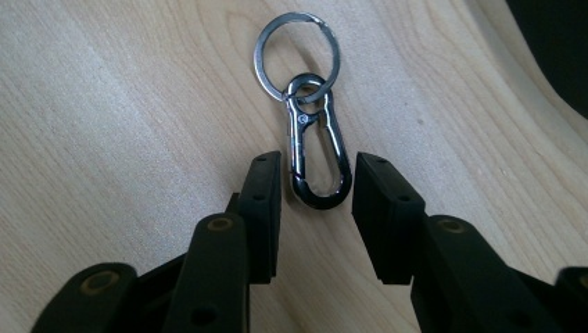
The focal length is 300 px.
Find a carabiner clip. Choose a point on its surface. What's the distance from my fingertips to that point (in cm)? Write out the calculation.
Where the fingertips would meet: pixel (317, 189), depth ≈ 11.2 cm
Carabiner clip: pixel (303, 120), depth ≈ 9.6 cm
Forward = object depth - fingertip depth = 9.6 - 11.2 = -1.6 cm
Right of the fingertips ≈ -0.6 cm
Down from the fingertips ≈ -2.3 cm
Total distance = √(forward² + right² + down²) = √((-1.6)² + (-0.6)² + (-2.3)²) = 2.9 cm
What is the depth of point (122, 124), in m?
0.105
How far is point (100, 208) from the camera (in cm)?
10.7
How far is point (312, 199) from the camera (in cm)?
10.0
